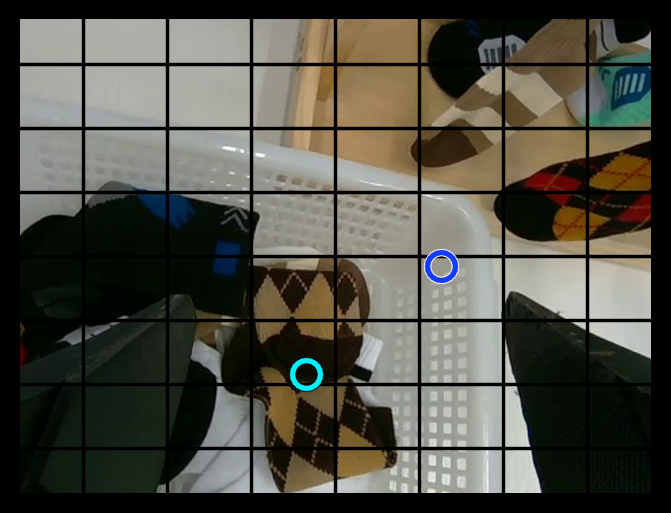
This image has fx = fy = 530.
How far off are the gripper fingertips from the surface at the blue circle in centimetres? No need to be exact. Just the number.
24

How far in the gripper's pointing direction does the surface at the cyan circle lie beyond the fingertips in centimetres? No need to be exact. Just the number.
8

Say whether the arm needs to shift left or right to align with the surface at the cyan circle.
left

